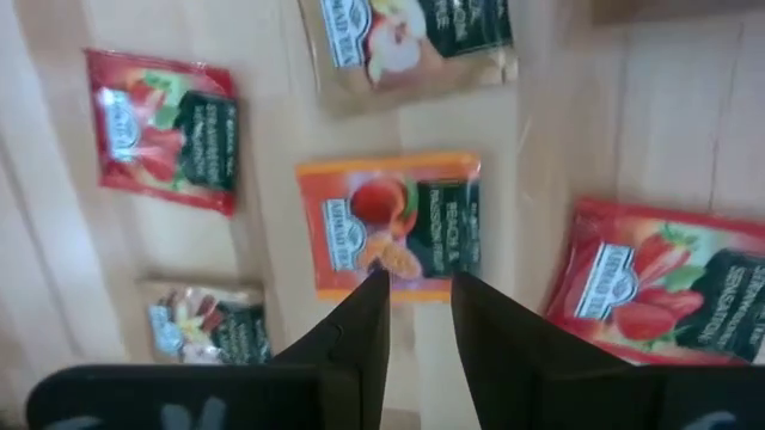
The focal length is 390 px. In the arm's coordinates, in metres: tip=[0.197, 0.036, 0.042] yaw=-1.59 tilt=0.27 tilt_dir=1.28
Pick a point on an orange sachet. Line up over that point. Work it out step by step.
Orange sachet: pixel (389, 225)
Where the gripper would land: (444, 228)
Gap right in the image ≈ -0.022 m
Gap up in the image ≈ 0.000 m
Image right, in the arm's axes = (cos(yaw), sin(yaw)) = (cos(-1.59), sin(-1.59)) = (-0.019, -1.000)
Image up, in the arm's axes = (-sin(yaw), cos(yaw)) = (1.000, -0.019)
Move = gap right · image right + gap up · image up = -0.022 · (-0.019, -1.000) + 0.000 · (1.000, -0.019) = (0.000, 0.022) m
Target = tip + move = (0.197, 0.036) + (0.000, 0.022) = (0.197, 0.058) m
Length of the move = √(0.000² + 0.022²) = 0.022 m
Lined up already (within 0.02 m)? 0.022 ≥ 0.02, so no
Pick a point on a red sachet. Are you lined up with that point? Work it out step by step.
Red sachet: pixel (169, 129)
Where the gripper would land: (444, 228)
Gap right in the image ≈ -0.124 m
Gap up in the image ≈ 0.038 m
Image right, in the arm's axes = (cos(yaw), sin(yaw)) = (cos(-1.59), sin(-1.59)) = (-0.019, -1.000)
Image up, in the arm's axes = (-sin(yaw), cos(yaw)) = (1.000, -0.019)
Move = gap right · image right + gap up · image up = -0.124 · (-0.019, -1.000) + 0.038 · (1.000, -0.019) = (0.040, 0.123) m
Target = tip + move = (0.197, 0.036) + (0.040, 0.123) = (0.237, 0.159) m
Length of the move = √(0.040² + 0.123²) = 0.129 m
Lined up (within 0.02 m)? 0.129 ≥ 0.02, so no
